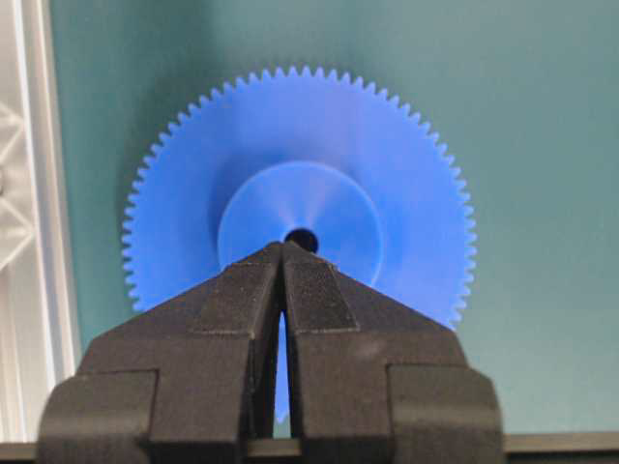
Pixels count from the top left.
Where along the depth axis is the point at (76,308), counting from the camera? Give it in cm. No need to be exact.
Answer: 22 cm
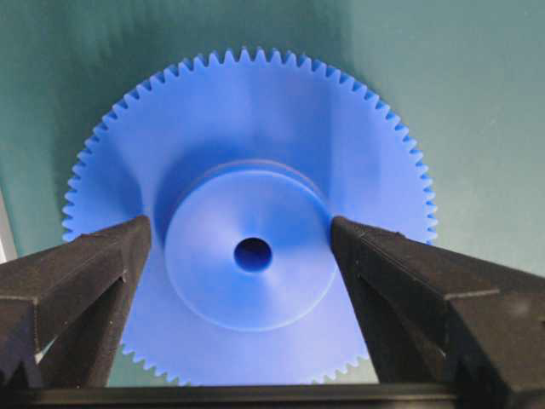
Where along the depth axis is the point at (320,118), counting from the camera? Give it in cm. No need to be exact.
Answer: 16 cm
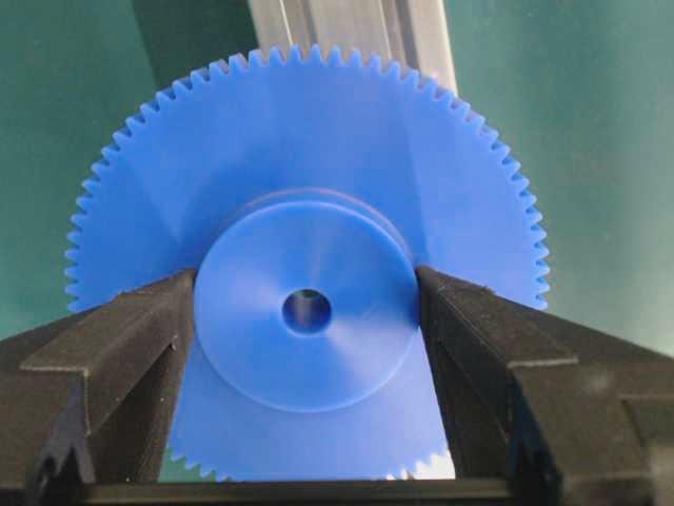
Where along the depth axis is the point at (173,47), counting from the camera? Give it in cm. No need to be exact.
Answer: 24 cm
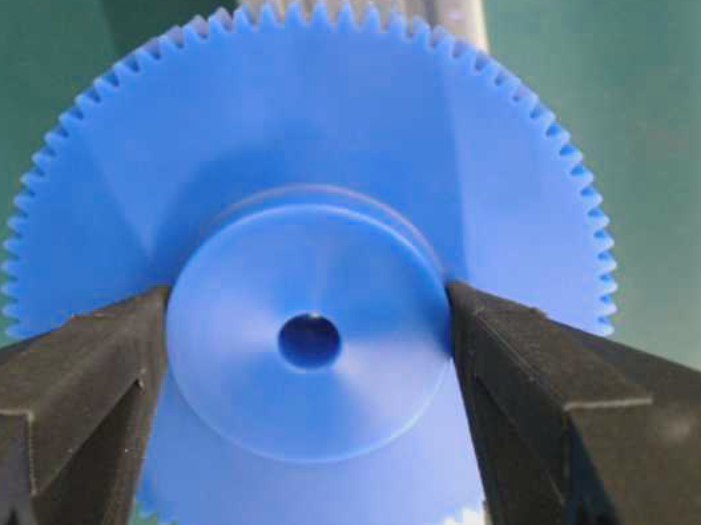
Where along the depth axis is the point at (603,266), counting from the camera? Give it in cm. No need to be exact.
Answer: 17 cm
